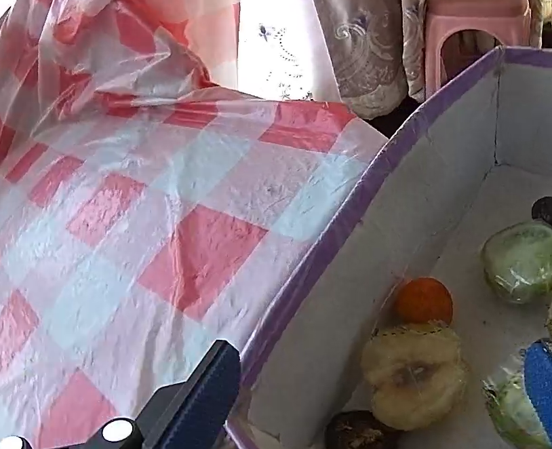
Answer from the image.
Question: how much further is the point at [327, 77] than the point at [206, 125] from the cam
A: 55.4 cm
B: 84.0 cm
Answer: B

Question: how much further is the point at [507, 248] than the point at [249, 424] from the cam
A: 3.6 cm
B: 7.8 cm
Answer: B

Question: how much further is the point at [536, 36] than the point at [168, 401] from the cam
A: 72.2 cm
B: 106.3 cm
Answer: B

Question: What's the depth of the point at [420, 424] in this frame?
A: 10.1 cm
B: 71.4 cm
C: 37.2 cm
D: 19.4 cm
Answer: D

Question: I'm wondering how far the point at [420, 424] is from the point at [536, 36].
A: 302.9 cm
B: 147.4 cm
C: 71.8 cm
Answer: B

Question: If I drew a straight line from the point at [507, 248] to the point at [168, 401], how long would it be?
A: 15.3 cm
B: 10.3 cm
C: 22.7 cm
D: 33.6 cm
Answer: C

